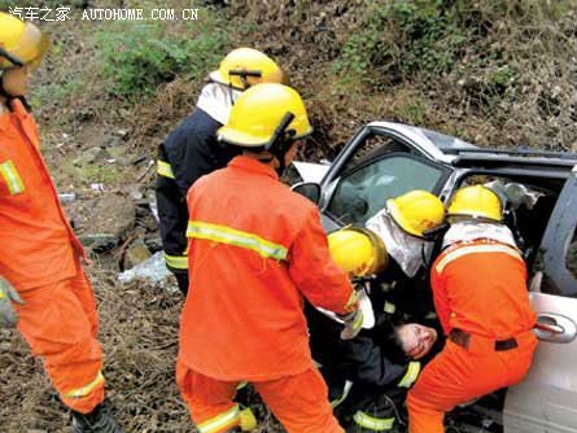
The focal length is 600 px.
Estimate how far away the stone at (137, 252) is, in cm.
499.2
